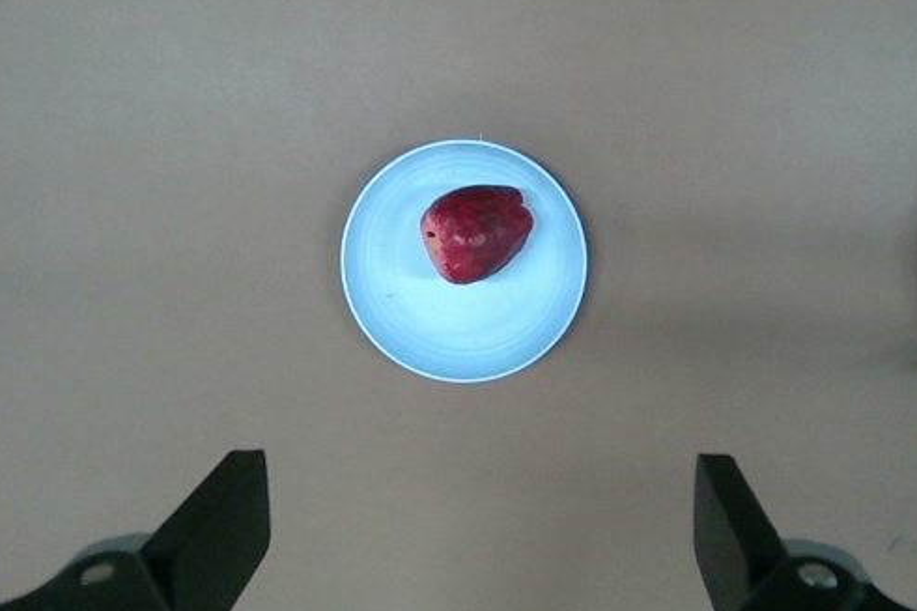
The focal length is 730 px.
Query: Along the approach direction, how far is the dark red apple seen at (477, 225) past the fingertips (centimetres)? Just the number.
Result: 36.1
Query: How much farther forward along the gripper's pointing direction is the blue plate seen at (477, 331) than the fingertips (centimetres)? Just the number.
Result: 43.9
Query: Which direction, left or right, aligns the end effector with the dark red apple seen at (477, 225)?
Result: left
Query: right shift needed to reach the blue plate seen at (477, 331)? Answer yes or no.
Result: no
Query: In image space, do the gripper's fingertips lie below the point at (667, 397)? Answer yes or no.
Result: yes
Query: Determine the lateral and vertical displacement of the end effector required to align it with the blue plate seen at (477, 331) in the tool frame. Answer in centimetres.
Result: left 3.2; down 6.7
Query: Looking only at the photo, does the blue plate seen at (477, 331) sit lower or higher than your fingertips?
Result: higher
